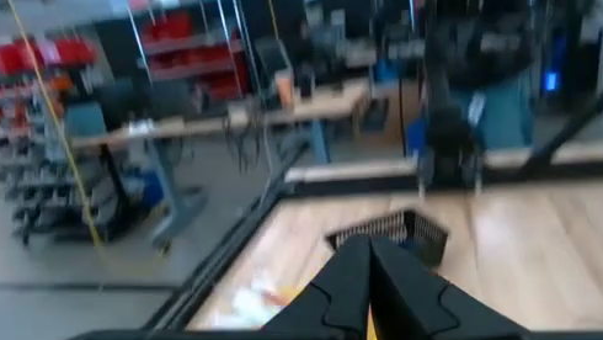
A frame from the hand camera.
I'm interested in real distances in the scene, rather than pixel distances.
distance the point at (145, 189) to the point at (38, 89): 1.08 meters
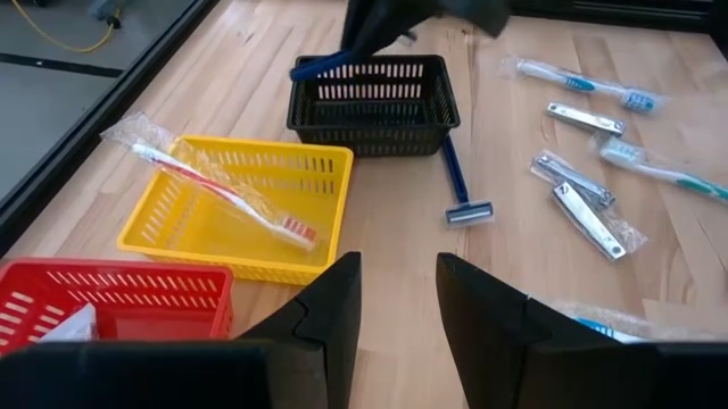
distance the point at (349, 114) to the point at (385, 351): 0.26 meters
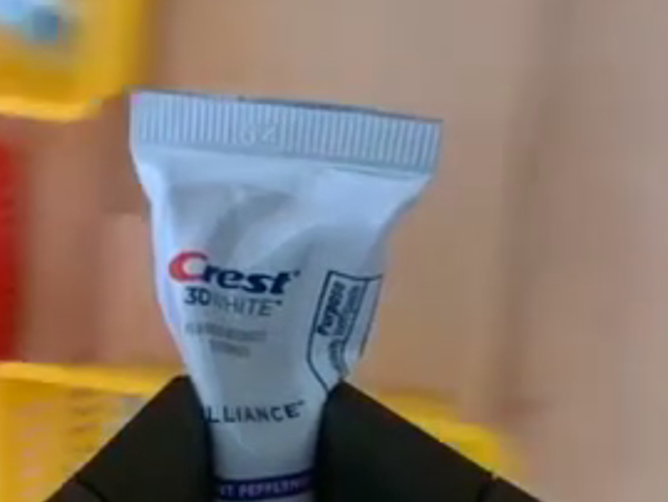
distance the point at (21, 185) to the point at (373, 277): 0.22 meters
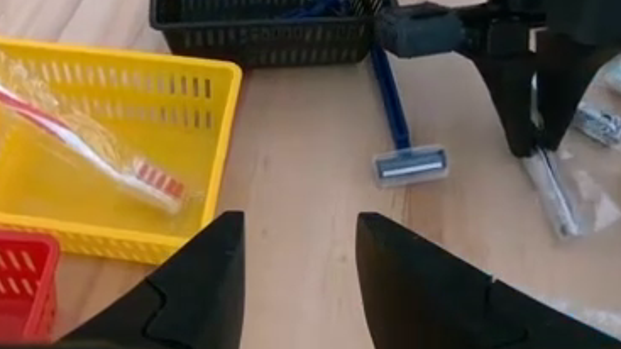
distance the point at (68, 329) to the point at (439, 94): 0.27 meters
